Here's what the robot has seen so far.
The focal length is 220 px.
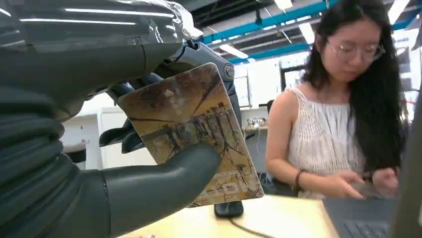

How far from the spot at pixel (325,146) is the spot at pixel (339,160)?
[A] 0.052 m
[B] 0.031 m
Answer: A
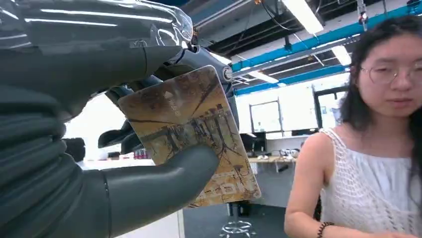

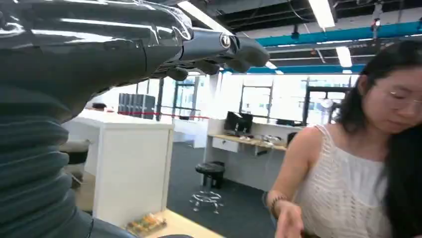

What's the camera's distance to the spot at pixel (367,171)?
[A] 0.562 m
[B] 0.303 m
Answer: A
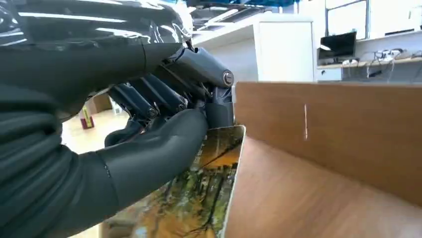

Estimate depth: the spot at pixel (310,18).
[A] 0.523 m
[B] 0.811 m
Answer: A
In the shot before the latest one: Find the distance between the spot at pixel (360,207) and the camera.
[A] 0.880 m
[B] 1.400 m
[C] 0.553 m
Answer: C
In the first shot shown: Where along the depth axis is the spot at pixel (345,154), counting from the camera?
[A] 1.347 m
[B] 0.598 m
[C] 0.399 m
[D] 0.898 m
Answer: B
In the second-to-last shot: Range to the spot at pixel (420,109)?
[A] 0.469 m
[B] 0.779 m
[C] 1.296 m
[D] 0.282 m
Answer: A
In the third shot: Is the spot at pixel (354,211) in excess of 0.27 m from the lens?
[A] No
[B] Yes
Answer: B
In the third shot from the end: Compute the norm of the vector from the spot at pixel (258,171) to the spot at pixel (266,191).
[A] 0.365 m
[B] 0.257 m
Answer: B
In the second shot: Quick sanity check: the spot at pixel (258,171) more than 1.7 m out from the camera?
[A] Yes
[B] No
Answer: A
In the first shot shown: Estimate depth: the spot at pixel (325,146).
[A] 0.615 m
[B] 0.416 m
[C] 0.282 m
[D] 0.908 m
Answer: A
